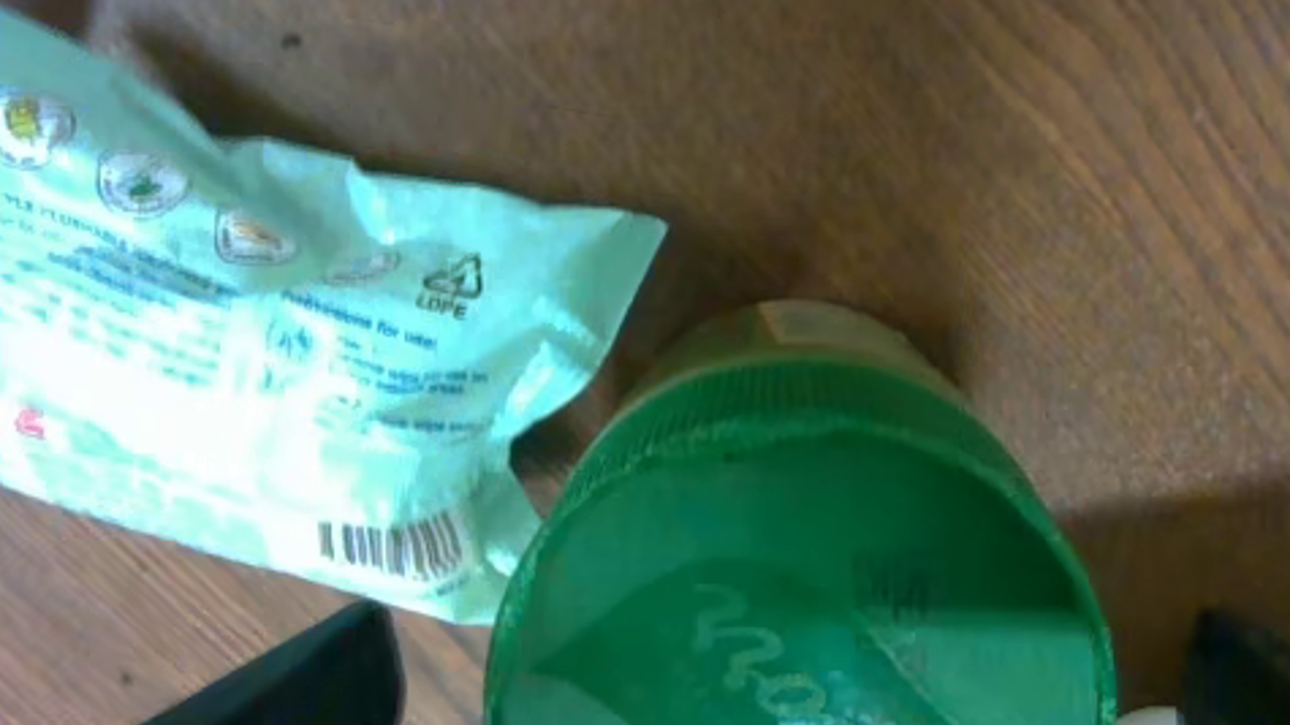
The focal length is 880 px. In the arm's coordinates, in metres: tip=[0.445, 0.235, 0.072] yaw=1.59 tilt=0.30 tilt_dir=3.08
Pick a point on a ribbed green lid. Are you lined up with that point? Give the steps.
Ribbed green lid: at (805, 644)
Where the gripper would land: (775, 654)
Gap right in the image ≈ 0.003 m
Gap up in the image ≈ 0.003 m
Image right, in the arm's axes = (cos(yaw), sin(yaw)) = (cos(1.59), sin(1.59)) = (-0.019, 1.000)
Image up, in the arm's axes = (-sin(yaw), cos(yaw)) = (-1.000, -0.019)
Move = gap right × image right + gap up × image up = 0.003 × (-0.019, 1.000) + 0.003 × (-1.000, -0.019) = (-0.003, 0.003) m
Target = tip + move = (0.445, 0.235) + (-0.003, 0.003) = (0.442, 0.238) m
Distance to move = √((-0.003)² + 0.003²) = 0.004 m
Lined up (within 0.02 m)? 0.004 < 0.02, so yes
